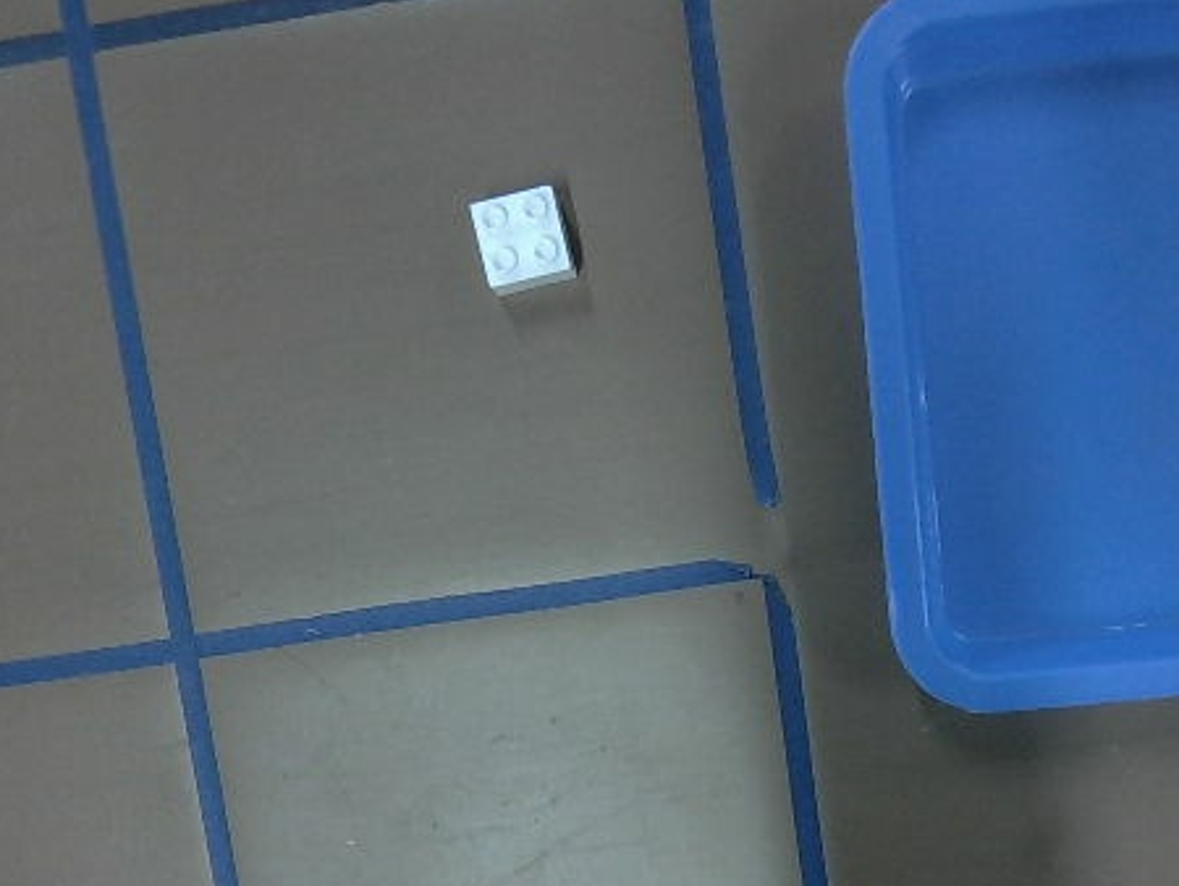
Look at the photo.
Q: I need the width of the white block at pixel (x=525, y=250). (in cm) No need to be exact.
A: Close to 3 centimetres.
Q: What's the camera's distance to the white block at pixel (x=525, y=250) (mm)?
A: Approximately 469 millimetres.
